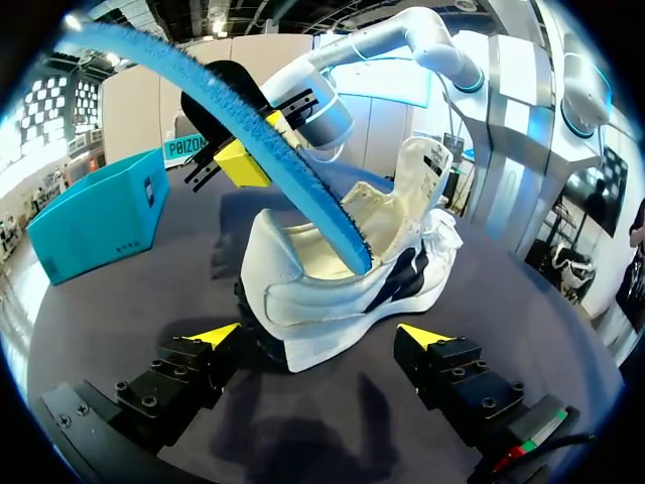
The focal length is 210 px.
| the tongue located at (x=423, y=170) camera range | 18.2 cm. |
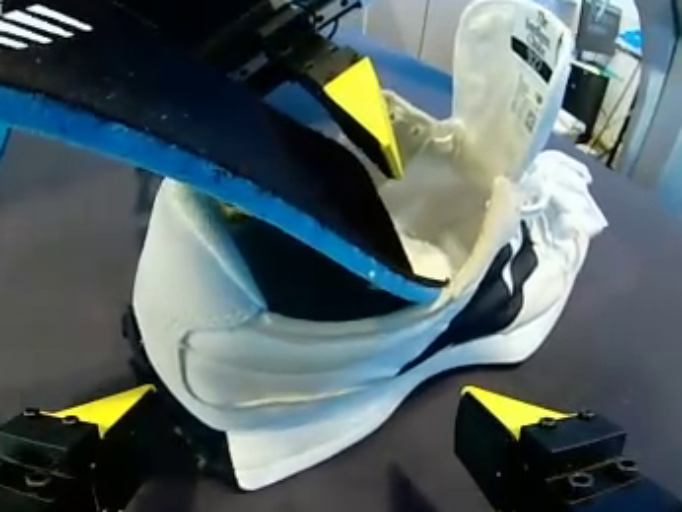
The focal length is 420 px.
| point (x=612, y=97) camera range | 216.0 cm. |
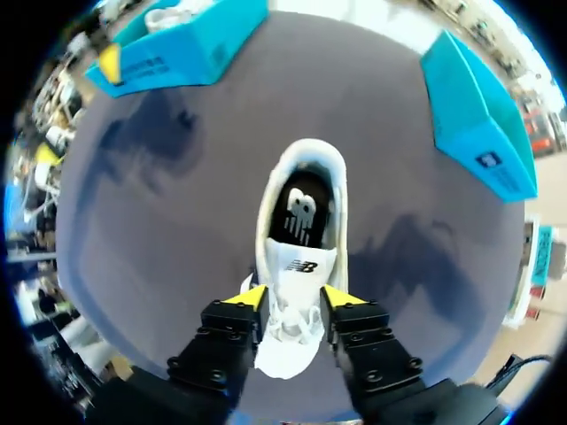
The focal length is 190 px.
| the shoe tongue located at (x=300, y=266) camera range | 13.6 cm. |
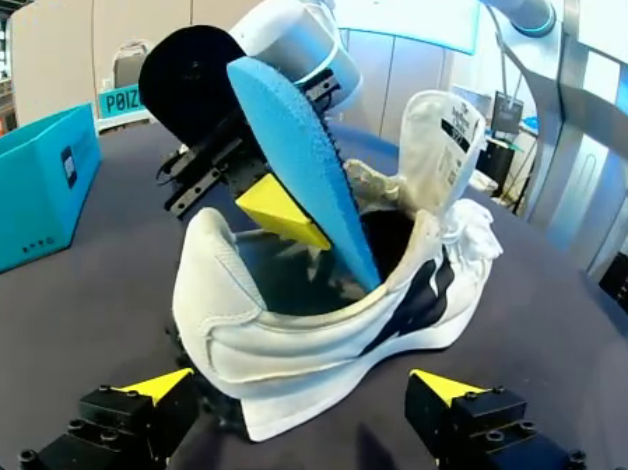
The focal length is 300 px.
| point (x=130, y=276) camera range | 24.4 cm. |
